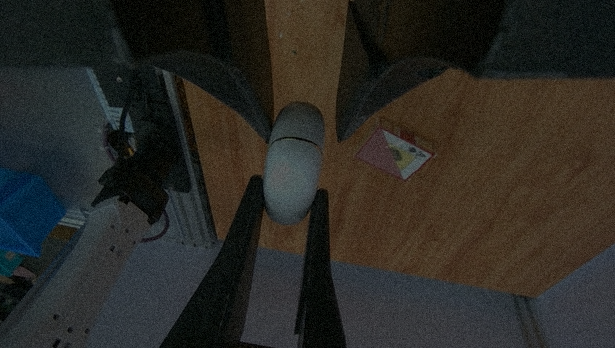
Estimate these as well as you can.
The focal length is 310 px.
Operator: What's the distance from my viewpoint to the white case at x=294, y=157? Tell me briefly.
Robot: Around 4.4 in.
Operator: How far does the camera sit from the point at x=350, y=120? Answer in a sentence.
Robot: It's roughly 4.6 in from the lens.
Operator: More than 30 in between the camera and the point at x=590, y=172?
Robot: no
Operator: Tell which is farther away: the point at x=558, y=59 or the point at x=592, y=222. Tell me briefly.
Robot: Probably the point at x=592, y=222.
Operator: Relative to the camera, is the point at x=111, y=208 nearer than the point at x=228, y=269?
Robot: no
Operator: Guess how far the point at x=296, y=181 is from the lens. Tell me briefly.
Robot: 4.5 in, roughly.
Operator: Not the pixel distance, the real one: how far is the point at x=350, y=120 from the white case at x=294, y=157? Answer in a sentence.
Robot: I get 1.0 in.
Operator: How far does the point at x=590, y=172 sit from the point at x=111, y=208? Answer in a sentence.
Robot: It's about 25.2 in.
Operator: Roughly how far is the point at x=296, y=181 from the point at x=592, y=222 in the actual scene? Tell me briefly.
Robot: Just about 23.4 in.
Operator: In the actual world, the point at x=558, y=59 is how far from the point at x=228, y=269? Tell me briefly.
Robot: Around 4.1 in, point to point.
